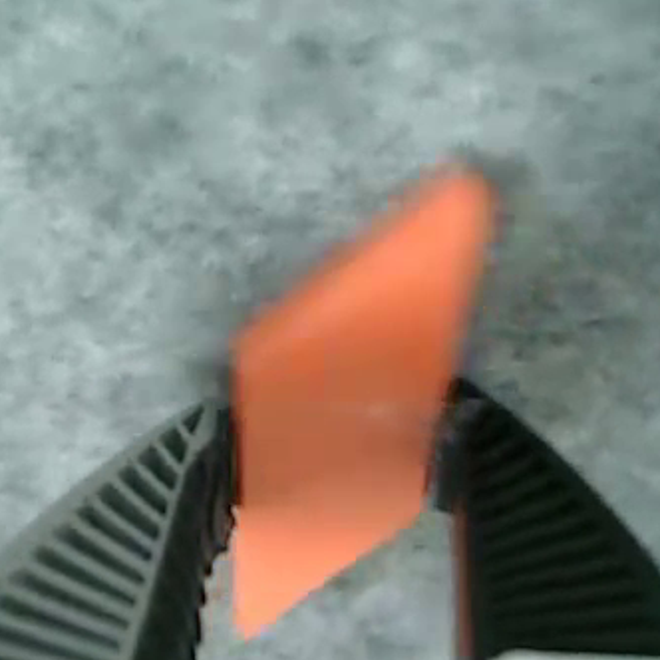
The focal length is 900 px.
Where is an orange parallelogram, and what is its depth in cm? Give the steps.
Location: (354, 354)
Opposite edges: (231, 371), (439, 424)
Size in the image = √((439 − 231)² + (424 − 371)²) = 215 px
Real size ≈ 2.8 cm
Depth = focal length × real size / size in the image = 900 × 2.8 / 215 = 11.7 cm
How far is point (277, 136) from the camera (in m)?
0.11
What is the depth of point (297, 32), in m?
0.10
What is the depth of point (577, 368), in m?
0.13
